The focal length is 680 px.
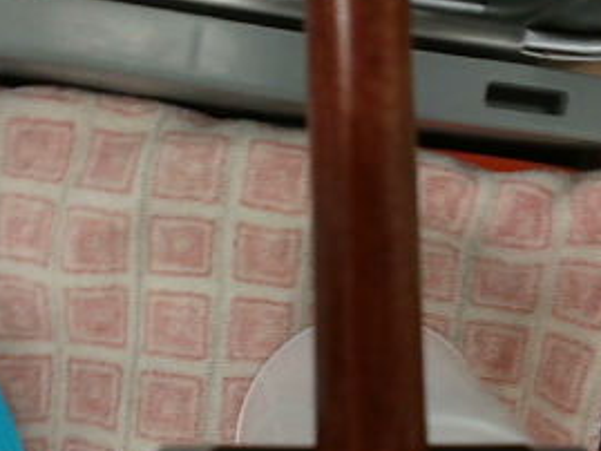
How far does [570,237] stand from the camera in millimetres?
176

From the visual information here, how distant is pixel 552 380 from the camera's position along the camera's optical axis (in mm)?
184

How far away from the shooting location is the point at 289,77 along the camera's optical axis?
6.25 inches

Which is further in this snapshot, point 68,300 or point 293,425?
point 68,300

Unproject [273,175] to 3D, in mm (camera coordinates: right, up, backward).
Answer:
(-7, 13, -178)

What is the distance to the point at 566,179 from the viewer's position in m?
0.180

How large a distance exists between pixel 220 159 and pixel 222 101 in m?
0.015

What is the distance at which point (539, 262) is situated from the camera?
17.9 centimetres

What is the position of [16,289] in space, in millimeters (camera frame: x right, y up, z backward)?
(-77, -17, -188)

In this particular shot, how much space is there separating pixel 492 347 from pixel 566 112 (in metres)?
0.069

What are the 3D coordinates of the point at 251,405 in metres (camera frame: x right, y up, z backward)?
(-0.013, -0.049, -0.186)

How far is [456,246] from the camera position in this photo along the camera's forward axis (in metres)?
0.184

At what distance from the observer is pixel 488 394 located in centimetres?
15.1

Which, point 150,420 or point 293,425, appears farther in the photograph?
point 150,420

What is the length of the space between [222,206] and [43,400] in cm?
7.4

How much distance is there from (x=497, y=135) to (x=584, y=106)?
21 mm

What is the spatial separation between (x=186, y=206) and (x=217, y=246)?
0.014 meters

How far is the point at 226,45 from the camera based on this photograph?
0.514 ft

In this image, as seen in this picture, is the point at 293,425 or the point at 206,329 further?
the point at 206,329

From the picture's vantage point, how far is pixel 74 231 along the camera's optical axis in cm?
18.3

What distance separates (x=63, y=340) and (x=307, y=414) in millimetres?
81
